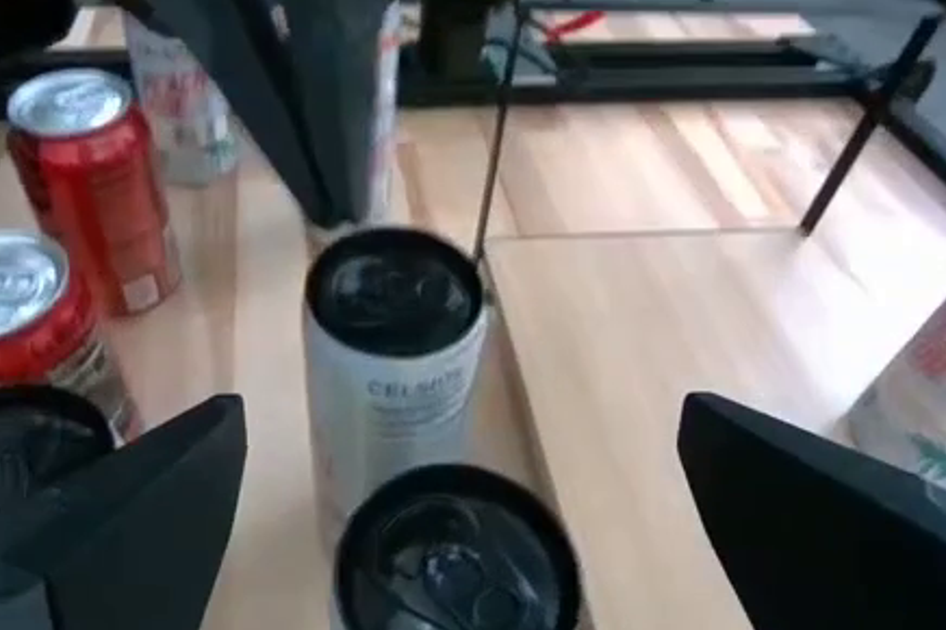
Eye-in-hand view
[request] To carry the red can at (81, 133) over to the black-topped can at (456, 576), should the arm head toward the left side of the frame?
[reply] no
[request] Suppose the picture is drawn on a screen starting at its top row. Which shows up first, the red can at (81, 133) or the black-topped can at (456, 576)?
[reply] the red can
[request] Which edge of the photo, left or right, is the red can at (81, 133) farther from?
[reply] right
